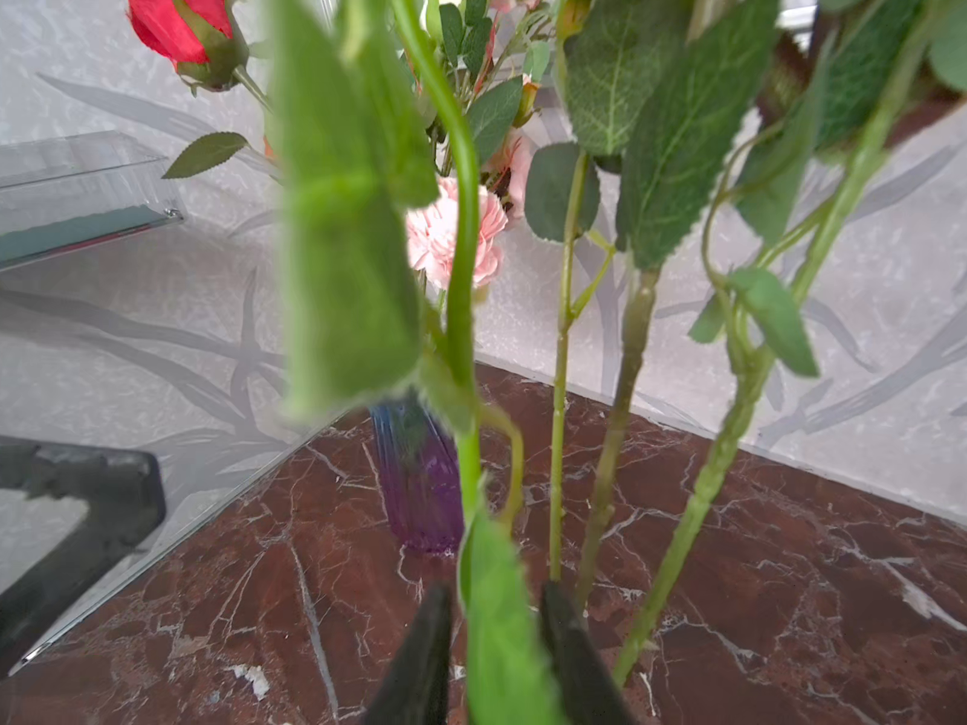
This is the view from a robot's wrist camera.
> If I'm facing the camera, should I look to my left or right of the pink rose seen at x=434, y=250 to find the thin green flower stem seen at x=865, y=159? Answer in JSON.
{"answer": "left"}
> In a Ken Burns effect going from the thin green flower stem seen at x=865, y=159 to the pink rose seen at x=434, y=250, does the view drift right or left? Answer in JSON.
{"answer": "left"}
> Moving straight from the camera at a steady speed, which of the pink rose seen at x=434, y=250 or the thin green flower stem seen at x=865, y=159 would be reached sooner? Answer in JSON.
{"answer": "the thin green flower stem"}
